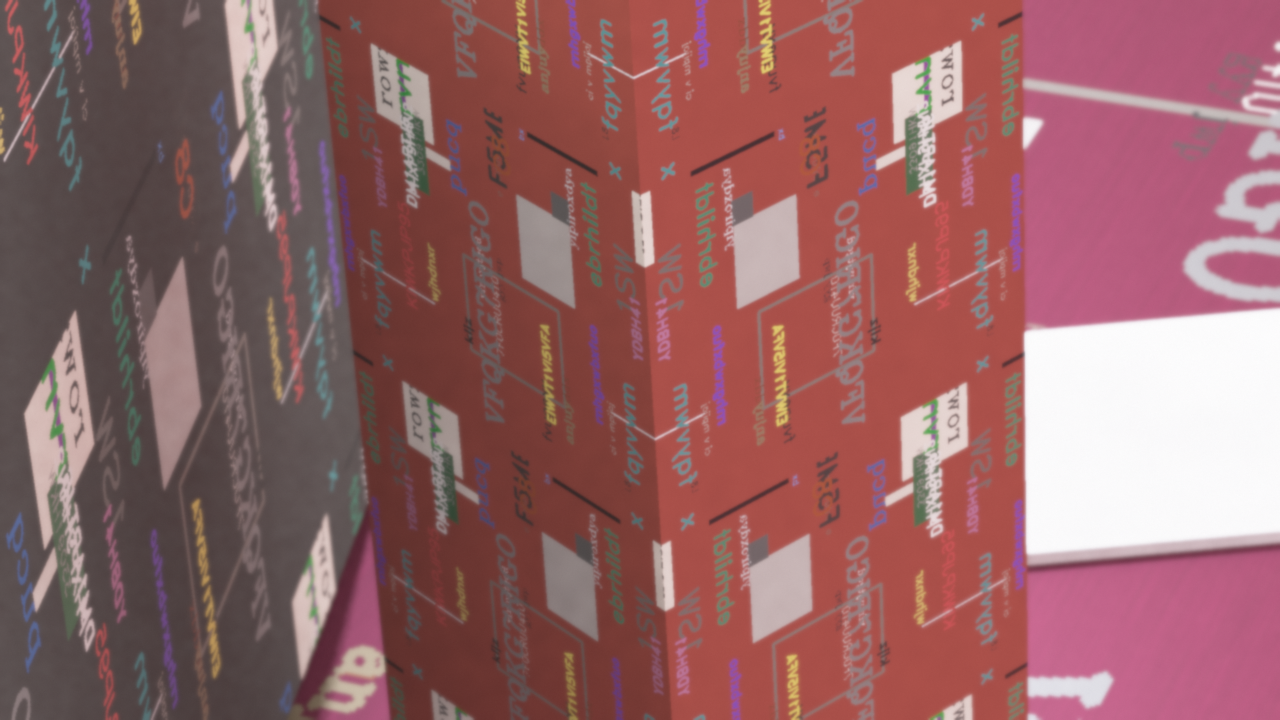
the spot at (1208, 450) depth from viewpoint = 839 mm
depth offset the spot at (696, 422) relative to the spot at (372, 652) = -172 mm
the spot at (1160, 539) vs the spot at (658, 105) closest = the spot at (658, 105)
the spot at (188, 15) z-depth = 707 mm
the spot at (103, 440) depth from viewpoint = 672 mm
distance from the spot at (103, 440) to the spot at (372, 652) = 142 mm
